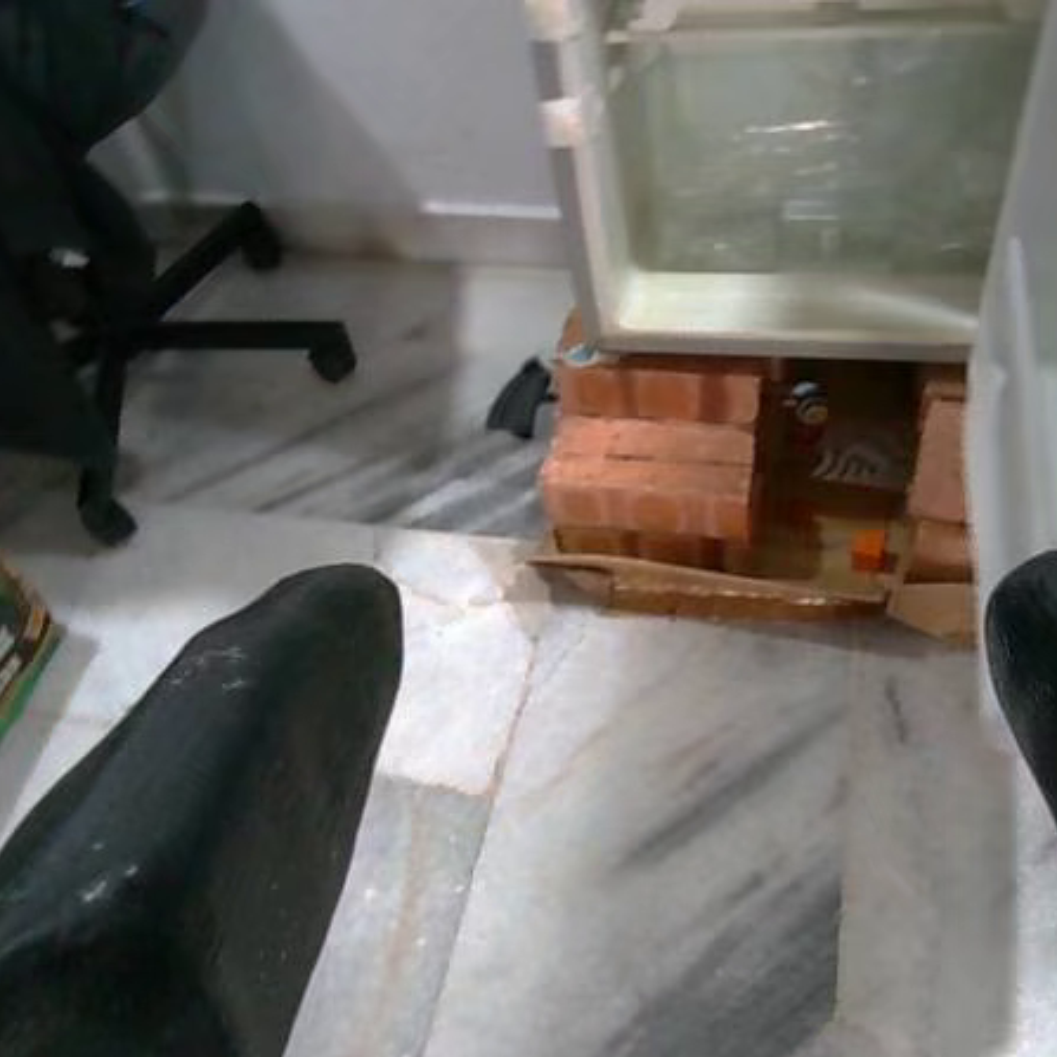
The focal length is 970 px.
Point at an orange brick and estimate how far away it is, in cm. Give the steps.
Pixel: (935, 497)
Edges: (935, 518), (950, 401)
Apparent size = sqrt((950 - 935)^2 + (518 - 401)^2) = 118 px
True size ≈ 10.5 cm
Depth = focal length * true size / apparent size = 970 * 10.5 / 118 = 86.3 cm
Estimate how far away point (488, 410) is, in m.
1.18
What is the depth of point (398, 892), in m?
0.82
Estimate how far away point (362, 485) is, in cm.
112.9
